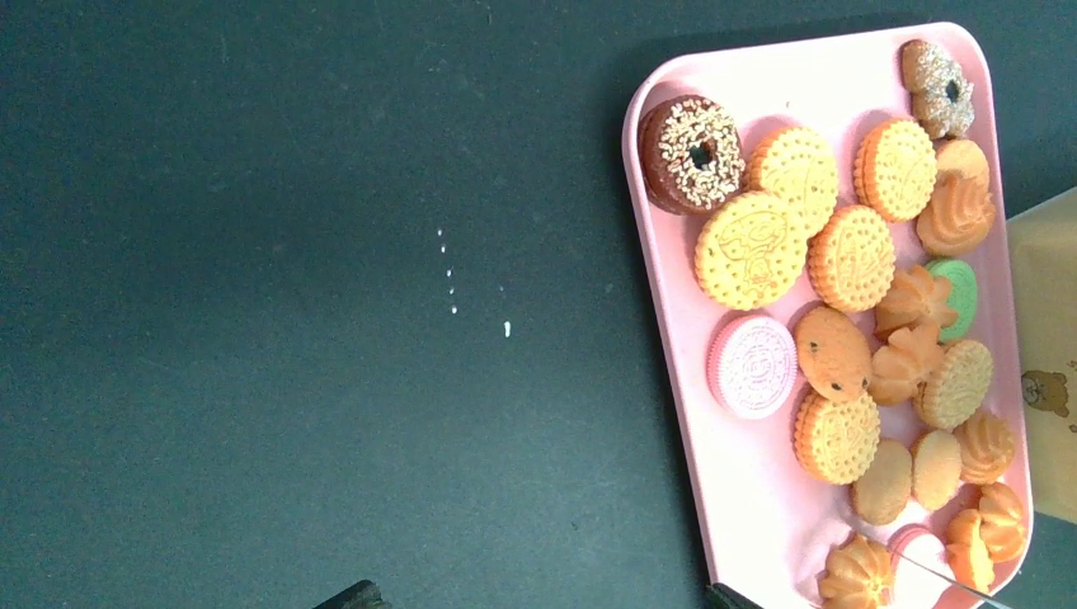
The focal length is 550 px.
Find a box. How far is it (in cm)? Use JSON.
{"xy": [1042, 229], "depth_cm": 28.9}
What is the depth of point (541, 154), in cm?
20.1
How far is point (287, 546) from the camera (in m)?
0.176
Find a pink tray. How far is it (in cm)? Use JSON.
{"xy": [821, 83], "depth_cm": 24.7}
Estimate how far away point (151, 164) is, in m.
0.156
